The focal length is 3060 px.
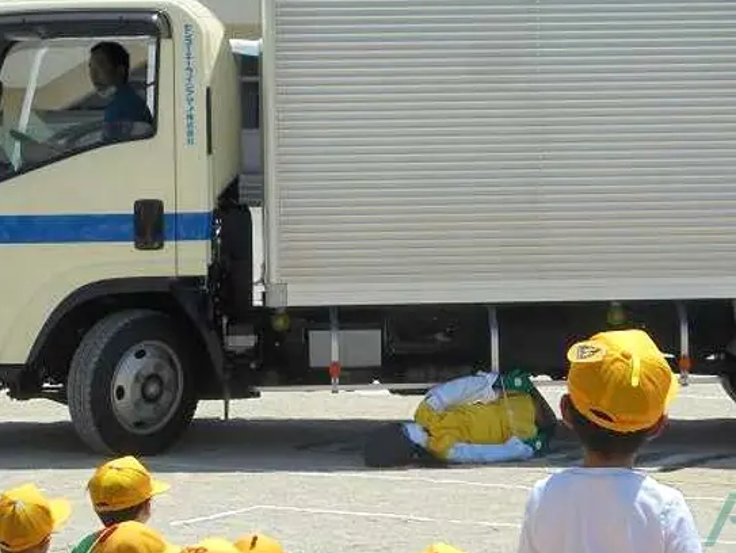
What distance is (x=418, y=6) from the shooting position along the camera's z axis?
18.9 metres

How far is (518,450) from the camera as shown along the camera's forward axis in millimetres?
18759

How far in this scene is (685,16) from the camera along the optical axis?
1911cm

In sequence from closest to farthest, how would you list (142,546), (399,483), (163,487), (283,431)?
(142,546)
(163,487)
(399,483)
(283,431)

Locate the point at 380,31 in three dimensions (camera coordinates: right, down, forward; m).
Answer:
(0.08, -1.51, 18.91)

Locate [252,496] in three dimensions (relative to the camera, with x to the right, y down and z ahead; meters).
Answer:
(-0.64, 1.22, 17.04)

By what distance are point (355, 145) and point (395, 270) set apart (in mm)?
817

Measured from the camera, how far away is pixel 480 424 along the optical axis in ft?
61.3

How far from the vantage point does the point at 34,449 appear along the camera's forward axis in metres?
20.1

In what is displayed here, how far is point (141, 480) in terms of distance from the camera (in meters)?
10.2

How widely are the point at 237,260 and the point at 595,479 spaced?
1276cm

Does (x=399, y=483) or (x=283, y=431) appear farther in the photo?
(x=283, y=431)

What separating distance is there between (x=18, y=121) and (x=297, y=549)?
534cm

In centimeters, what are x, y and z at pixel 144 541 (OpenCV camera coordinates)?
(-62, 73, 843)

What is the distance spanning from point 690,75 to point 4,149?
14.1 feet

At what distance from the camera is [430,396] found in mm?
18869

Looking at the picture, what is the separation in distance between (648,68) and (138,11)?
3.20 metres

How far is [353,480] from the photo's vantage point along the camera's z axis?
17.8 metres

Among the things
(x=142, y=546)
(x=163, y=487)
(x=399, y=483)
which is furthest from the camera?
(x=399, y=483)

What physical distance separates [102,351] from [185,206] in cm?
103

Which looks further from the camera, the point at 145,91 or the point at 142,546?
the point at 145,91

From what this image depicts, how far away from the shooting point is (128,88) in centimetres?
1899
